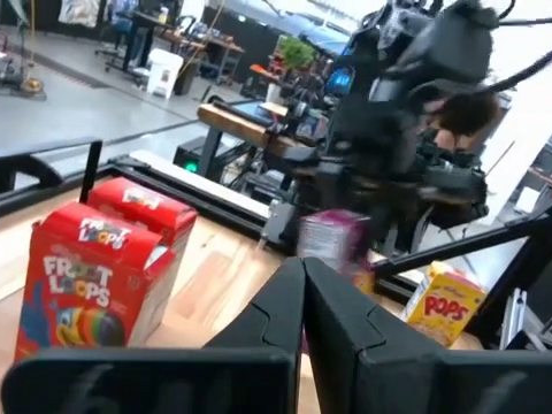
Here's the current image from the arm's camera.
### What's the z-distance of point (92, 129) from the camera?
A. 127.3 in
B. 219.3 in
A

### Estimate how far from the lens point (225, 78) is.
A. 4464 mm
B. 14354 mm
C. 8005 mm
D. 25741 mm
A

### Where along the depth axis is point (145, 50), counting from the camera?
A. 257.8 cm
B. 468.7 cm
B

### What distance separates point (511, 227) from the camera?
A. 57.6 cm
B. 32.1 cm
A

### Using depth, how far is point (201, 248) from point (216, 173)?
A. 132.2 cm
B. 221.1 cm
A

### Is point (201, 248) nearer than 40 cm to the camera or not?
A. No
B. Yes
A

